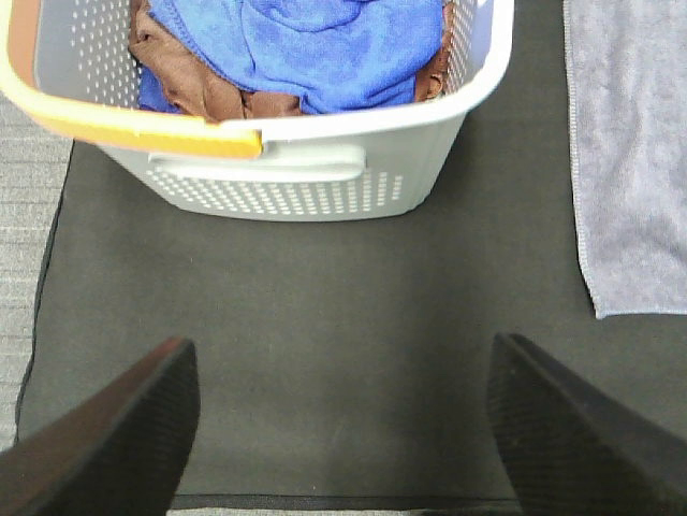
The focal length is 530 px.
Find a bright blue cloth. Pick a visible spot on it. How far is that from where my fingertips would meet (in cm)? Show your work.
Where the fingertips would meet: at (341, 374), depth ≈ 12.1 cm
Bright blue cloth: at (339, 54), depth ≈ 40.8 cm
Ahead = object depth - fingertip depth = 40.8 - 12.1 = 28.7 cm
Right of the fingertips ≈ -0.1 cm
Down from the fingertips ≈ -17.0 cm
Total distance = sqrt(ahead^2 + right^2 + down^2) = sqrt(28.7^2 + (-0.1)^2 + (-17.0)^2) = 33.4 cm
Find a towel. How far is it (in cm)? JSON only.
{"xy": [626, 53], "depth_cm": 46.4}
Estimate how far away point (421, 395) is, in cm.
39.5
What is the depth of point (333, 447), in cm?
38.7
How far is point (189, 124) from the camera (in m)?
0.252
